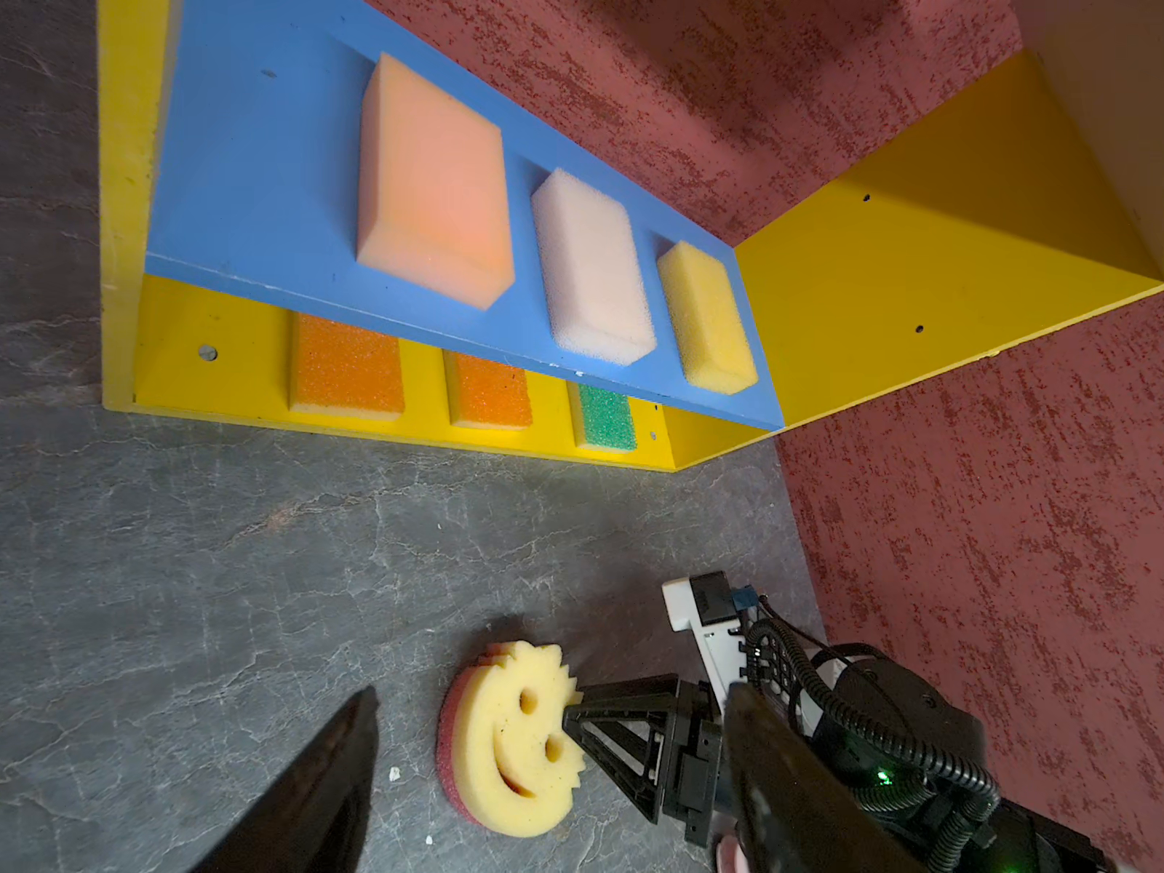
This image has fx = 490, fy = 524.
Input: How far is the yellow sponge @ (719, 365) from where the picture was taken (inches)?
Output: About 14.8 inches.
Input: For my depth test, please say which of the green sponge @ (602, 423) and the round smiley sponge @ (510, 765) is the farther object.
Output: The green sponge.
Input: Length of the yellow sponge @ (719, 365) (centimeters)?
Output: About 12.1 centimeters.
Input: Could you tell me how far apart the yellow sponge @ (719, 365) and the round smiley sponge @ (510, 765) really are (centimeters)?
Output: About 29.7 centimeters.
